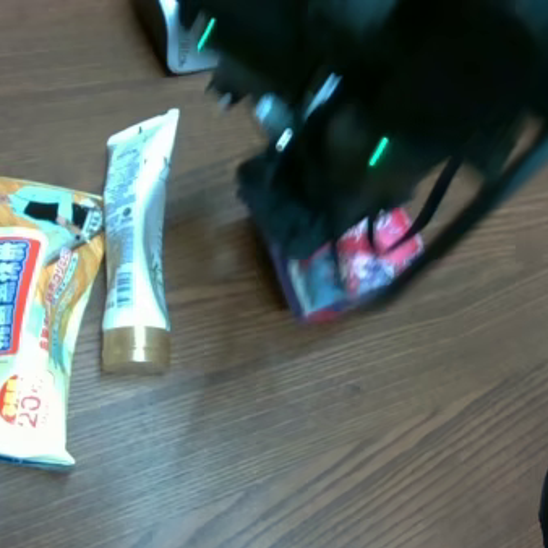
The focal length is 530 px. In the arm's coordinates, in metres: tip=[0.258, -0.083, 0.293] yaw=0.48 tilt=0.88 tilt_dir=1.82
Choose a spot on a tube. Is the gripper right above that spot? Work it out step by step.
Tube: at (135, 326)
Going straight down, the gripper lands at: (137, 501)
Offset right in the image ≈ -0.015 m
Offset up in the image ≈ 0.110 m
Image right, in the arm's axes = (cos(yaw), sin(yaw)) = (cos(0.48), sin(0.48)) = (0.887, 0.462)
Image up, in the arm's axes = (-sin(yaw), cos(yaw)) = (-0.462, 0.887)
Move = offset right * image right + offset up * image up = -0.015 * (0.887, 0.462) + 0.110 * (-0.462, 0.887) = (-0.064, 0.091) m
New position = tip + move = (0.258, -0.083) + (-0.064, 0.091) = (0.194, 0.008) m
Distance to move = sqrt((-0.064)^2 + 0.091^2) = 0.111 m
Lined up (within 0.02 m)? 0.111 >= 0.02, so no
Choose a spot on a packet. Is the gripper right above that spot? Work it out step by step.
Packet: at (13, 252)
Going straight down, the gripper lands at: (137, 501)
Offset right in the image ≈ -0.101 m
Offset up in the image ≈ 0.156 m
Image right, in the arm's axes = (cos(yaw), sin(yaw)) = (cos(0.48), sin(0.48)) = (0.887, 0.462)
Image up, in the arm's axes = (-sin(yaw), cos(yaw)) = (-0.462, 0.887)
Move = offset right * image right + offset up * image up = -0.101 * (0.887, 0.462) + 0.156 * (-0.462, 0.887) = (-0.162, 0.092) m
New position = tip + move = (0.258, -0.083) + (-0.162, 0.092) = (0.096, 0.009) m
Distance to move = sqrt((-0.162)^2 + 0.092^2) = 0.186 m
Lined up (within 0.02 m)? 0.186 >= 0.02, so no
